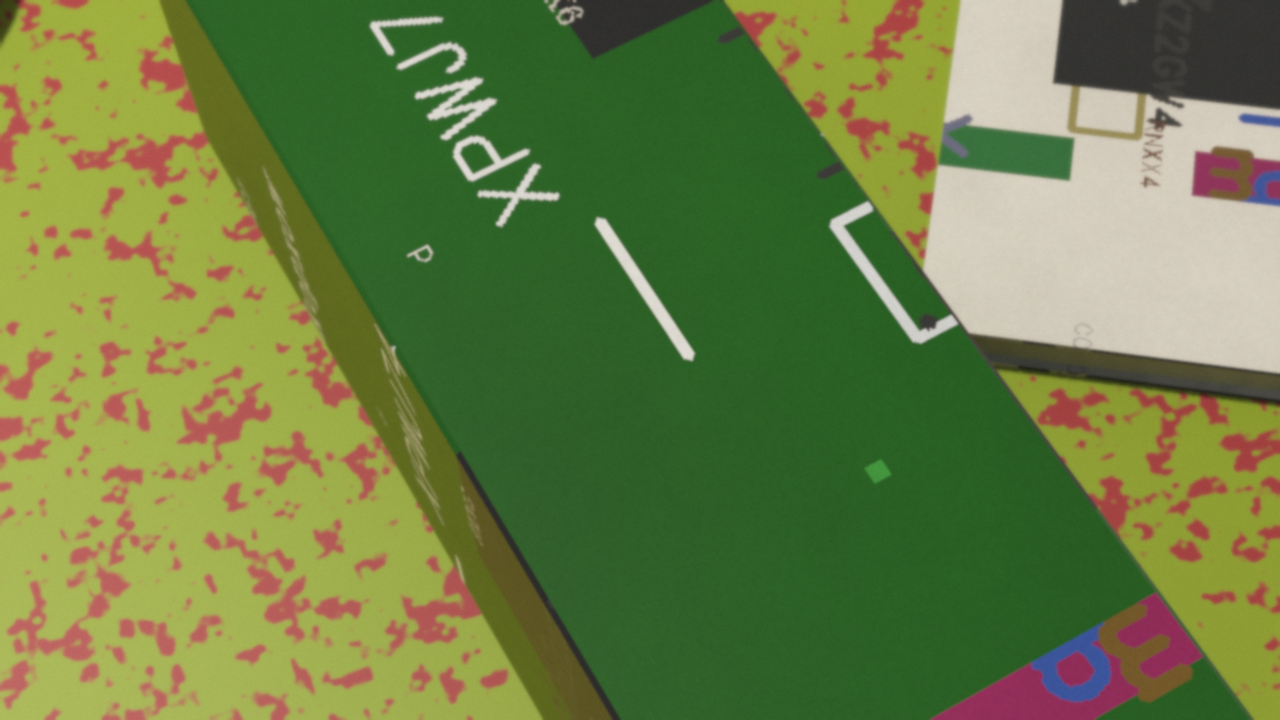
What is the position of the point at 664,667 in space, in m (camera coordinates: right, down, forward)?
(0.003, 0.039, 0.308)

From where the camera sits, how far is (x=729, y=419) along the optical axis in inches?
12.79

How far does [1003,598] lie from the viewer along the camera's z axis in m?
0.311

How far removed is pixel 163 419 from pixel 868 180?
0.414 ft

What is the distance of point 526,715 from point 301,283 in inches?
3.17

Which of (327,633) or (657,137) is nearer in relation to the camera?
(657,137)

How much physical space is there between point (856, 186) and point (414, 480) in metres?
0.089

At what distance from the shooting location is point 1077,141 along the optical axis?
1.354 ft

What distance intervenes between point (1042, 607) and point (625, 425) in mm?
59

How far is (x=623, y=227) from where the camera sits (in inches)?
13.40

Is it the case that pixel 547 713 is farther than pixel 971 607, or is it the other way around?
pixel 547 713

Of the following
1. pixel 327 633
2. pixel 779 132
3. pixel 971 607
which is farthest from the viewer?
pixel 327 633

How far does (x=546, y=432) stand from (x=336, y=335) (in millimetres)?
74

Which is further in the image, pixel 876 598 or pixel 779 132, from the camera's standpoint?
pixel 779 132

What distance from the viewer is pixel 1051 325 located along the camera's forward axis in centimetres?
39.5

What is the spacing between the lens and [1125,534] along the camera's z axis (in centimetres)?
38.7

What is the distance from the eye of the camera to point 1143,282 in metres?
0.399

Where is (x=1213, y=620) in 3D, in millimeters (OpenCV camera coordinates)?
(89, 40, 380)

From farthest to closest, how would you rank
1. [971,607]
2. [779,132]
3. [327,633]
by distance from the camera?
[327,633] → [779,132] → [971,607]

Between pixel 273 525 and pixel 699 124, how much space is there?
3.99 inches

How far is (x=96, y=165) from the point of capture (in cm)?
43.0

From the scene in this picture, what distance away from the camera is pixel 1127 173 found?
409 mm

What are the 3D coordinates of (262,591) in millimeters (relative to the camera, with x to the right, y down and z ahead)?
(-60, 37, 389)
